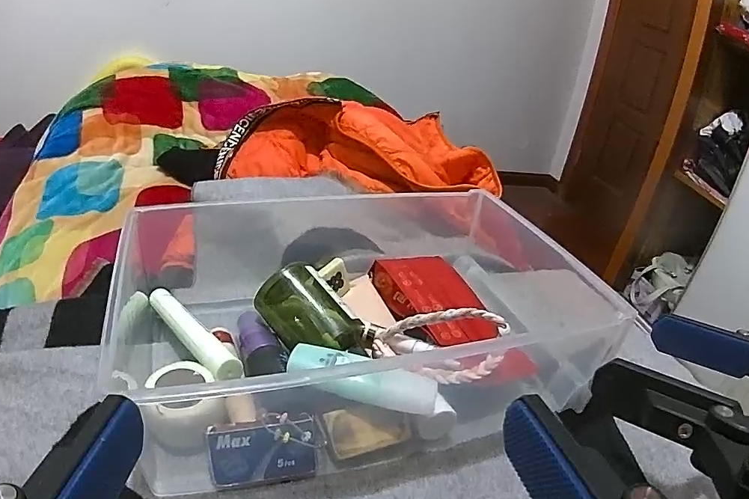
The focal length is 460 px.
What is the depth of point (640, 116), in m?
1.708
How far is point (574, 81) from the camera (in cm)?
208.1
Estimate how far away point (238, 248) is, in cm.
29.7
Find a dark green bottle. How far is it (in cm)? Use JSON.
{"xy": [296, 303], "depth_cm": 24.9}
